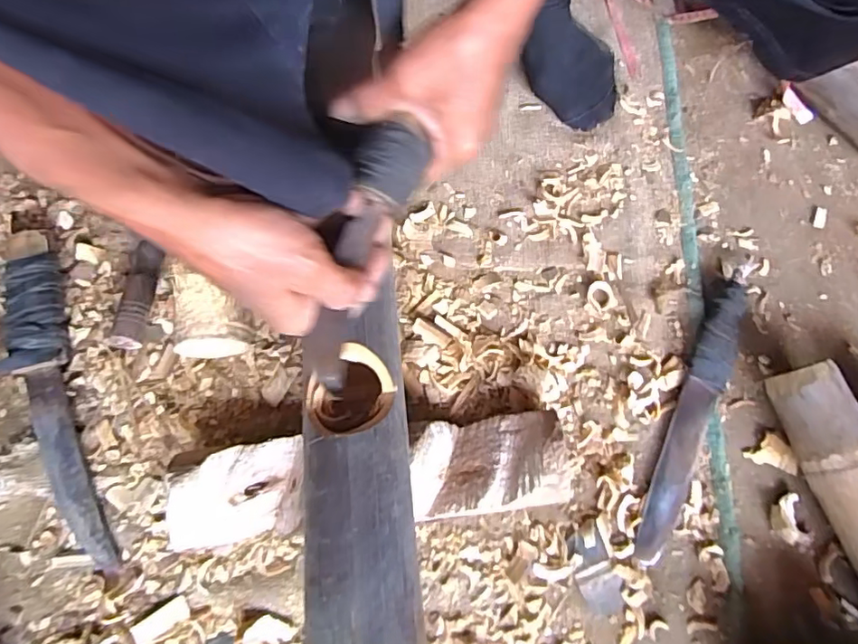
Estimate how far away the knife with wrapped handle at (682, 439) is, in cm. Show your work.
Edge pixels: (738, 280), (644, 567)
Real size ≈ 26.2 cm
Size in the image = √((738 − 644)² + (567 − 280)²) = 302 px
Focal length ≈ 560 px
Distance = focal length × real size ÷ size in the image = 560 × 26.2 ÷ 302 = 48.6 cm
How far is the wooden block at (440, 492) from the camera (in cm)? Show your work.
Edge pixels: (166, 507), (566, 451)
Real size ≈ 32.1 cm
Size in the image = √((566 − 166)² + (507 − 451)²) = 404 px
Distance = focal length × real size ÷ size in the image = 560 × 32.1 ÷ 404 = 44.5 cm
